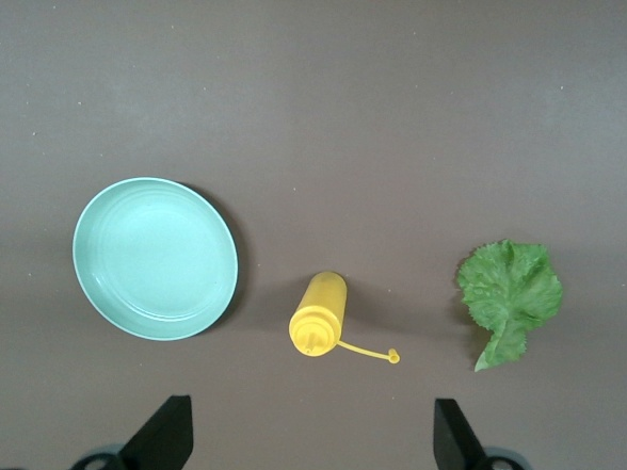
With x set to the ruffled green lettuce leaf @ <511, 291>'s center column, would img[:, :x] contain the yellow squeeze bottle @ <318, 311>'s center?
Yes.
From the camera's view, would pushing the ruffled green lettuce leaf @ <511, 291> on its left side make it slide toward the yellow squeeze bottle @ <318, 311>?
No.
